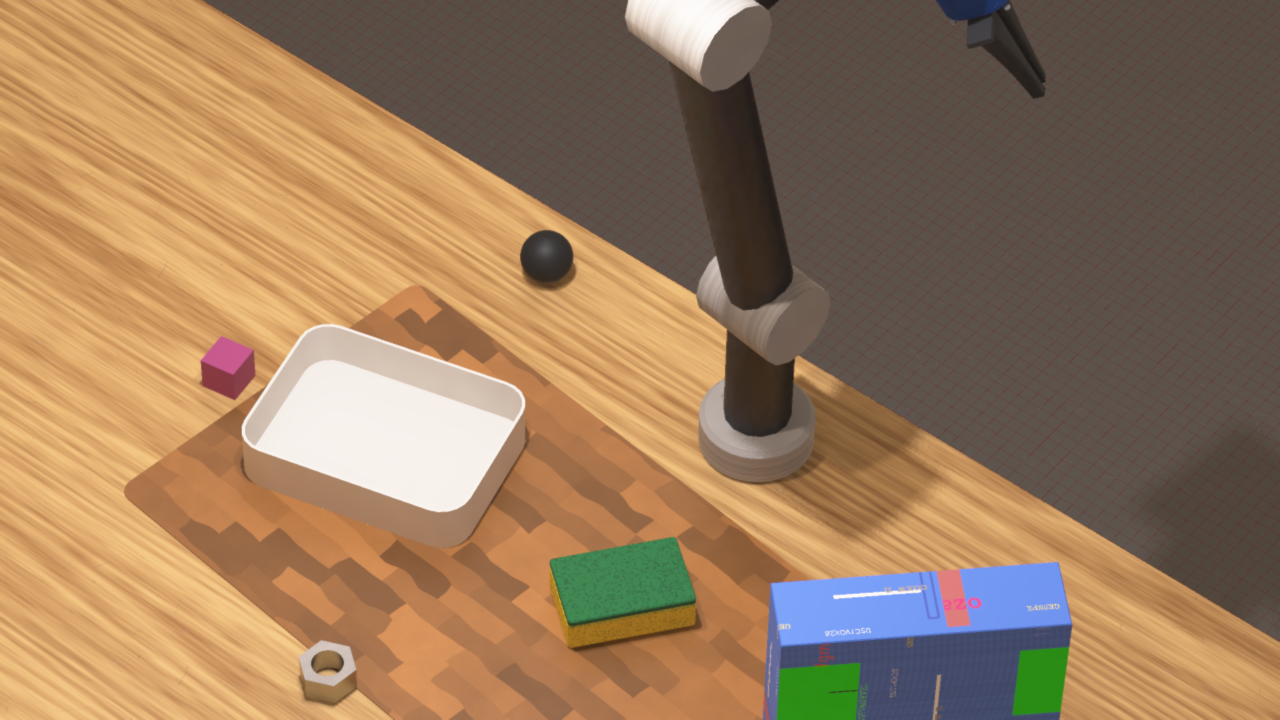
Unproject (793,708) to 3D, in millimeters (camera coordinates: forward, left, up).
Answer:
(3087, -104, -236)

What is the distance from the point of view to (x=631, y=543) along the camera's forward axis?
11.364ft

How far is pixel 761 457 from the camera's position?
3484 mm

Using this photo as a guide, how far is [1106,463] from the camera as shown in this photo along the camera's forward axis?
4.469m

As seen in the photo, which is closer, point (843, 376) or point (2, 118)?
point (2, 118)

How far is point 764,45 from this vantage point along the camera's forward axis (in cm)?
313.7

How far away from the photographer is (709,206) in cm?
328.6

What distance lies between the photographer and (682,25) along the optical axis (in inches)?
121.93

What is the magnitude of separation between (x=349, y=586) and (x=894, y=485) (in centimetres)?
42.9

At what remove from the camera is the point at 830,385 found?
11.737ft

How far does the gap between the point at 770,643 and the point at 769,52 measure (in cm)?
183.0

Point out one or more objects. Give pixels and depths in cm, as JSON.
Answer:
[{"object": "sponge", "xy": [622, 592], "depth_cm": 339.0}, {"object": "block", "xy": [228, 368], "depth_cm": 353.9}]

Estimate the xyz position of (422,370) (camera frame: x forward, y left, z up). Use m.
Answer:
(3.545, 0.169, -0.008)

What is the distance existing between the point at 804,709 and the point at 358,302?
0.696 metres

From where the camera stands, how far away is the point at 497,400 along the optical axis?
353.3cm

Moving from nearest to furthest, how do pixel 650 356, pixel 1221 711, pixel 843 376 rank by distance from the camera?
pixel 1221 711 → pixel 650 356 → pixel 843 376

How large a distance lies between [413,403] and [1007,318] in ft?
3.881
